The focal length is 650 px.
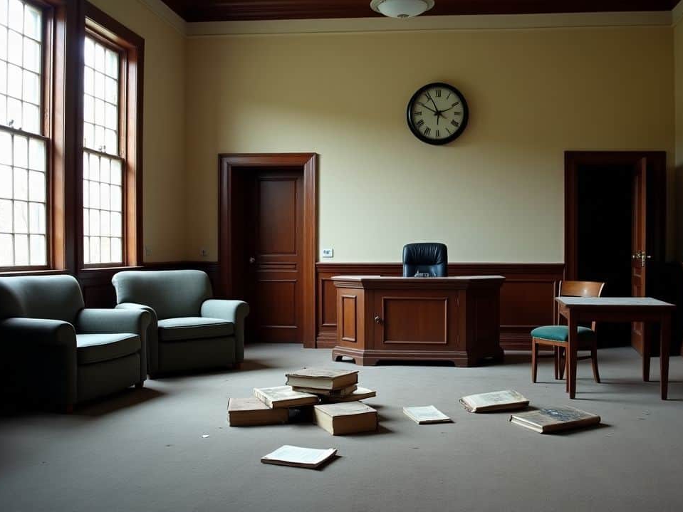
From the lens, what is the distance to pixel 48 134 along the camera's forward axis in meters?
5.65

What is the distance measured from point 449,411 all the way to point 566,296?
1.94 metres

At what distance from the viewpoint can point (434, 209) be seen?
743 centimetres

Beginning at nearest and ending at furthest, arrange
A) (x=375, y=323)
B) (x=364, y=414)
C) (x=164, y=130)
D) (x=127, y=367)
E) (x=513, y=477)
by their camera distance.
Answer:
(x=513, y=477)
(x=364, y=414)
(x=127, y=367)
(x=375, y=323)
(x=164, y=130)

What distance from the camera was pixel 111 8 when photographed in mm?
6334

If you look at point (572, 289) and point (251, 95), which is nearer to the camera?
point (572, 289)

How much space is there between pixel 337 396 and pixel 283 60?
15.5 ft

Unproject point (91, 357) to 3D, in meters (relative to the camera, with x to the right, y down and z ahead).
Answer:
(-1.74, 0.71, 4.70)

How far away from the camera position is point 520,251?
23.8 feet

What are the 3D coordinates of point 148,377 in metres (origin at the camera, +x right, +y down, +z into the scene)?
(-1.66, 1.05, 5.79)

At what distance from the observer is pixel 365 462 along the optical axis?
3407mm

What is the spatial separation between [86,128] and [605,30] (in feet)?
18.3

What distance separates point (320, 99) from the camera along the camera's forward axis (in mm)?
7657

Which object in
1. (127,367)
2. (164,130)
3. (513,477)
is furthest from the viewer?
(164,130)

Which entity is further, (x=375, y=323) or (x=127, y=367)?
(x=375, y=323)

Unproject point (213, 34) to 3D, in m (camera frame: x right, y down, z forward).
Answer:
(-1.52, -2.64, 7.87)

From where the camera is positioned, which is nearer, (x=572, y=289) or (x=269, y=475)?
(x=269, y=475)

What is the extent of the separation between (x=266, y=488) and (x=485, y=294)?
3691mm

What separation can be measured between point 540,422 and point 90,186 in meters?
4.57

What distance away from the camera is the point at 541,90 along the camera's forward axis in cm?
725

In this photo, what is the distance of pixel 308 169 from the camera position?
25.0 ft

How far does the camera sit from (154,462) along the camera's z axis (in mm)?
3495

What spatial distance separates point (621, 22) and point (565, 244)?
2579 mm
